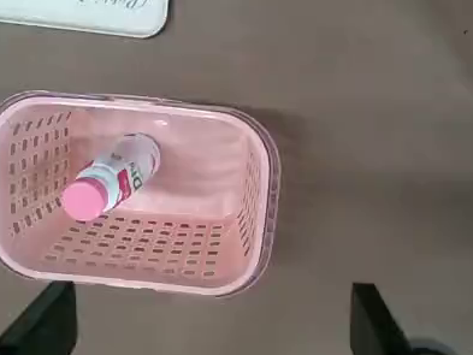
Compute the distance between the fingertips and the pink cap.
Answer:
30.8 cm
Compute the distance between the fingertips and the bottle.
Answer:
34.0 cm
